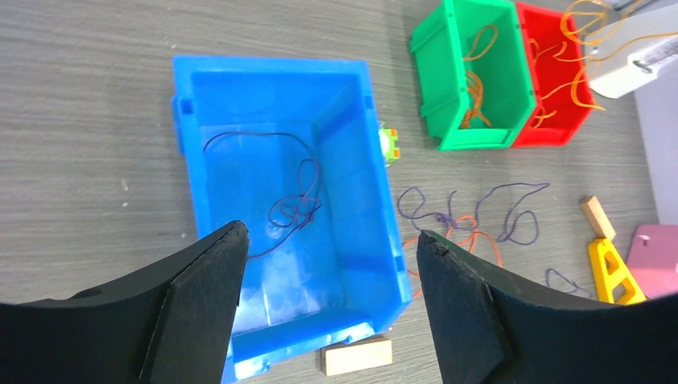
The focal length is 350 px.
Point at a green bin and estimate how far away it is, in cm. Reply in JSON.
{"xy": [444, 35], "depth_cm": 40.0}
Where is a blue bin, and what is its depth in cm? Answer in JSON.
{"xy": [272, 112], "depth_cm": 33.7}
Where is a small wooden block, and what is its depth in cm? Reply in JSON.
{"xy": [368, 354], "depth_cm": 35.6}
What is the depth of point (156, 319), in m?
0.074
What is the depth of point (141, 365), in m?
0.069
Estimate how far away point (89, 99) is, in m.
0.305
